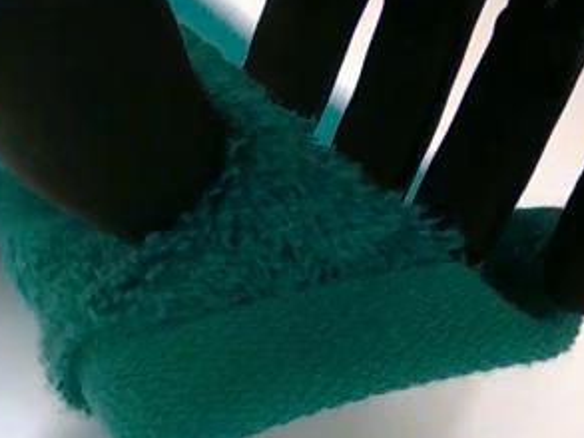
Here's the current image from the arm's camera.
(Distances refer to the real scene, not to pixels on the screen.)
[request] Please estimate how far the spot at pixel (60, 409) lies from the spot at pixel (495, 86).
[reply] 153 mm
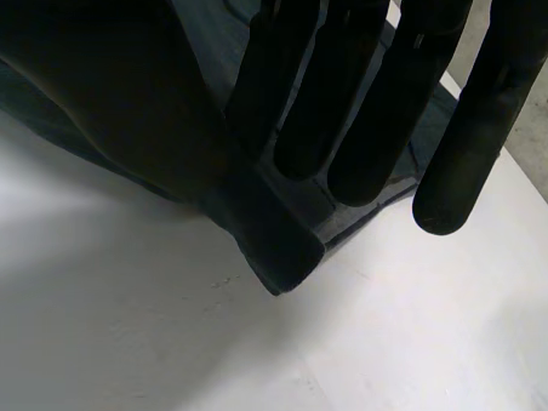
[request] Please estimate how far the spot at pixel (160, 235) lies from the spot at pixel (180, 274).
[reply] 17 mm
